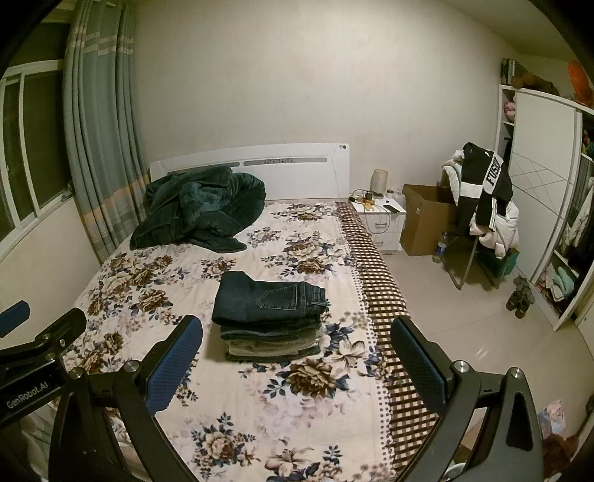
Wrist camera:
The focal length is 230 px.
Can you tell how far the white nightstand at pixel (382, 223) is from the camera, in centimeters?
167.6 centimeters from the camera.
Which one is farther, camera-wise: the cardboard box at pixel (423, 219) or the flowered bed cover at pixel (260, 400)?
Looks like the cardboard box.
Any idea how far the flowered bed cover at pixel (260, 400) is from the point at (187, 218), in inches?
38.8 inches or so.
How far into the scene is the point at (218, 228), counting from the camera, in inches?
Close to 47.3 inches.
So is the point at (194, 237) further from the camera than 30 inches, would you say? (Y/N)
Y
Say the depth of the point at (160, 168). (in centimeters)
Approximately 162.7 centimeters.
